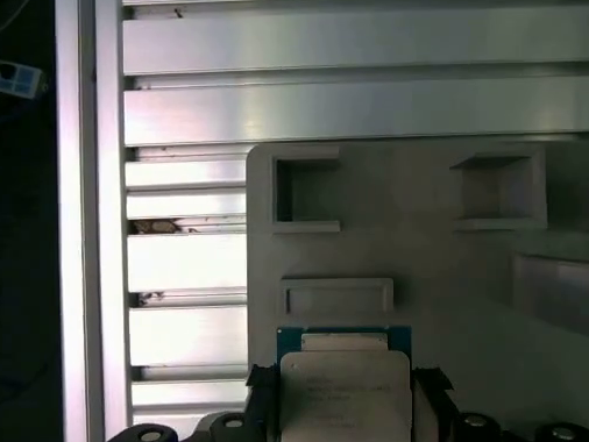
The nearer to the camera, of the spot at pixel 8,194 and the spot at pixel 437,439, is the spot at pixel 437,439.
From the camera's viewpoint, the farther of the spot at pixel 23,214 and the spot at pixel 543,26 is the spot at pixel 23,214.
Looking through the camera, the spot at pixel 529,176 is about 205 millimeters away.
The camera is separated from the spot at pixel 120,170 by 256 millimeters.
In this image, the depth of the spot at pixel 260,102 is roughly 252 millimeters.
